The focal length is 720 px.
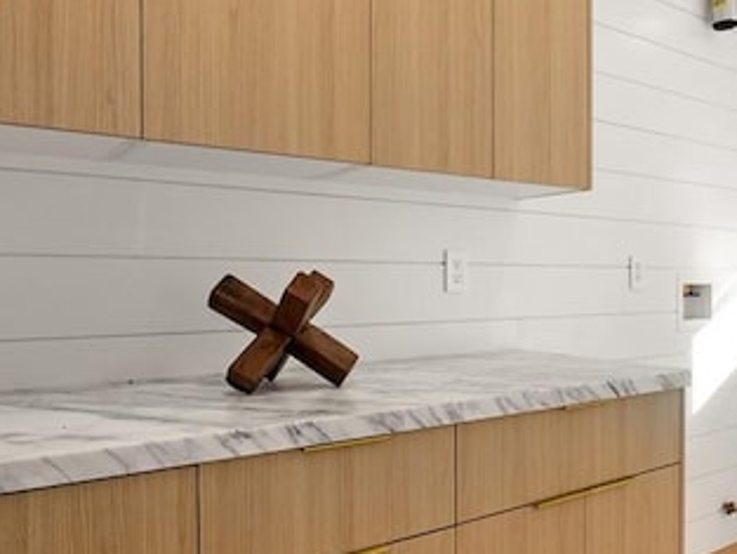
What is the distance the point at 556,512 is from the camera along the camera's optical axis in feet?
4.88

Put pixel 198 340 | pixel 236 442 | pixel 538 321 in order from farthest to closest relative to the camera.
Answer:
pixel 538 321
pixel 198 340
pixel 236 442

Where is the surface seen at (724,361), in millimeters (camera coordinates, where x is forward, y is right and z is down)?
(2810, 1480, 353)

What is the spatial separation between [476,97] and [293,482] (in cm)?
104

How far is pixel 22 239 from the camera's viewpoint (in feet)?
5.15

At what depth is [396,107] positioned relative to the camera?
5.43 feet

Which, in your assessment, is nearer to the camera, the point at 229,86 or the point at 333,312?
the point at 229,86

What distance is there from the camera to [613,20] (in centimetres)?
252

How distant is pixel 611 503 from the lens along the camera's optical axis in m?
1.58

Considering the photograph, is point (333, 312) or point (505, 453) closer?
point (505, 453)

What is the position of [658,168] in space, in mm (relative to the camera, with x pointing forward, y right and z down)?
(2638, 1111, -416)

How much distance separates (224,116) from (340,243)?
55cm

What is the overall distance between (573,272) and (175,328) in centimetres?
132

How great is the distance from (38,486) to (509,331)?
1521 mm

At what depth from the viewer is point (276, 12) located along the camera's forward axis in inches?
59.2

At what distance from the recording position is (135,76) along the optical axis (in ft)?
4.53

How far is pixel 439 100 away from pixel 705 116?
163 cm

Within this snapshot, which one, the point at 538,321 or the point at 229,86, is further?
the point at 538,321

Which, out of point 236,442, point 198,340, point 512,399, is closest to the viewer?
point 236,442

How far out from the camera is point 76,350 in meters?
1.61

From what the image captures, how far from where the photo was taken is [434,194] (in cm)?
208

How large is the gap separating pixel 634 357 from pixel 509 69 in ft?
4.10

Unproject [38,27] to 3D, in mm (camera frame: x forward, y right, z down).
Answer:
(1307, -530, -410)
